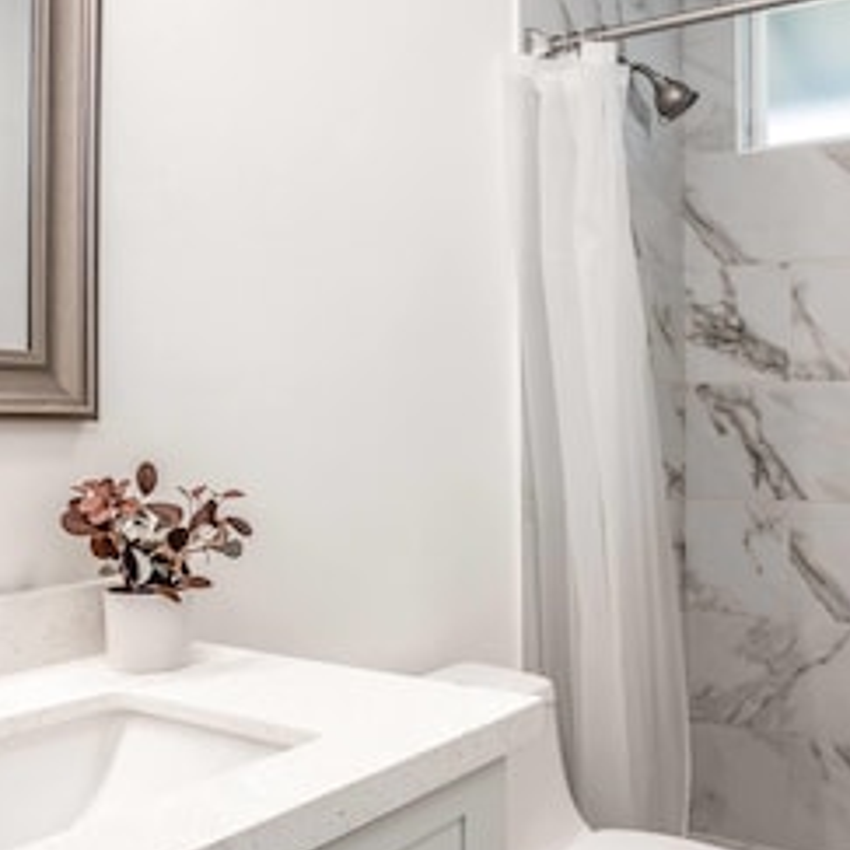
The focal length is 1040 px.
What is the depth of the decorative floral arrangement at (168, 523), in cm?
128.2
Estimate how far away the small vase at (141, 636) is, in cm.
124.3
